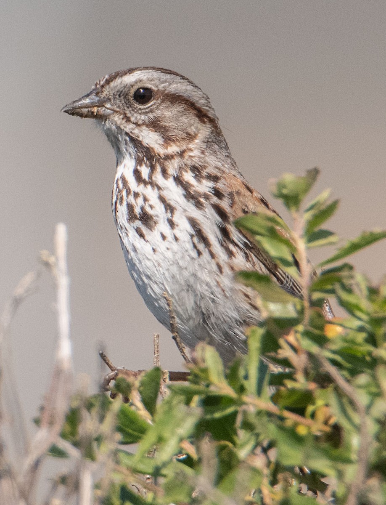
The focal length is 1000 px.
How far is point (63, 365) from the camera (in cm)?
30.3
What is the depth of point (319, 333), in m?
0.298
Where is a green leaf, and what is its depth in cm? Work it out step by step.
Position in the image: (256, 363)
Endpoints: (255, 326), (257, 396)
Apparent size = sqrt((257 - 255)^2 + (396 - 326)^2) = 70 px
Real size: about 2.1 cm
Distance from the camera = focal length * real size / apparent size = 1000 * 2.1 / 70 = 30.0 cm
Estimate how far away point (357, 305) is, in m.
0.295
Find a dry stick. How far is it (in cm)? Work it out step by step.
Position in the image: (59, 373)
Endpoints: (28, 500), (65, 227)
Apparent size = sqrt((65 - 28)^2 + (500 - 227)^2) = 275 px
Real size: about 8.3 cm
Distance from the camera = focal length * real size / apparent size = 1000 * 8.3 / 275 = 30.2 cm
